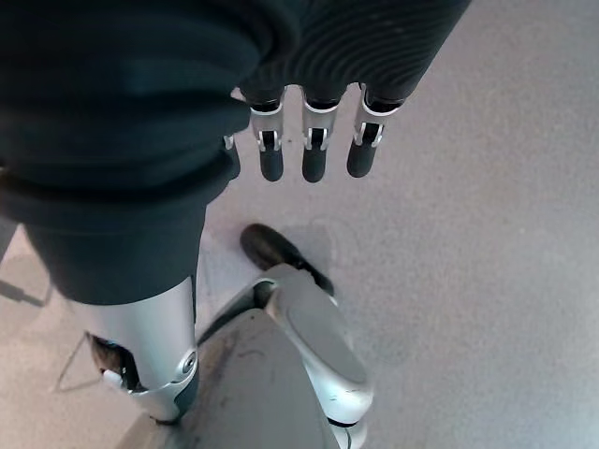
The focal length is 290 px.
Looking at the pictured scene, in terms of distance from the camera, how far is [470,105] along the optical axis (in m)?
0.538

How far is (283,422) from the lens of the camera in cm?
14.4

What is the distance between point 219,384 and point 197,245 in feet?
0.327

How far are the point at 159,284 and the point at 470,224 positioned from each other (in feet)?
1.898

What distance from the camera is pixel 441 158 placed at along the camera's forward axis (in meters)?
0.537

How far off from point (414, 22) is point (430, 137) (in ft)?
1.760

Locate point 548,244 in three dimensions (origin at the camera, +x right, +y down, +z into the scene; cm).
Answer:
(46.0, 1.1, 51.5)

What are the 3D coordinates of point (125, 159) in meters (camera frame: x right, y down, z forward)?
(-0.029, -0.014, 0.054)

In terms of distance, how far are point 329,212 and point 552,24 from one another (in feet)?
1.781

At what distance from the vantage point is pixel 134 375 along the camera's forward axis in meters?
0.092

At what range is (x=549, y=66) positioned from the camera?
533 millimetres

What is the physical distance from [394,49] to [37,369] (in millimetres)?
778

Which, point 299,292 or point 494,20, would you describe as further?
point 494,20

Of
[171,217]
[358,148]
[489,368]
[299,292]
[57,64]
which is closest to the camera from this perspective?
[57,64]

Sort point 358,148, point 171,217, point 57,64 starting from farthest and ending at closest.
point 358,148
point 171,217
point 57,64

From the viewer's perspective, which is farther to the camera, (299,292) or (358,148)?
(299,292)

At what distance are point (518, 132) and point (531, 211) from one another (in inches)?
5.68

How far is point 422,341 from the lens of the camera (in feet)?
1.700

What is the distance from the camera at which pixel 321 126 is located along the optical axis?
164 millimetres

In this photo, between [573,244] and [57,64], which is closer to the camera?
[57,64]

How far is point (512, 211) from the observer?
0.523 meters

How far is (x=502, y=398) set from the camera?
0.501 meters

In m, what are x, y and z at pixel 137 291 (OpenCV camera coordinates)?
(-0.037, 0.013, 0.074)
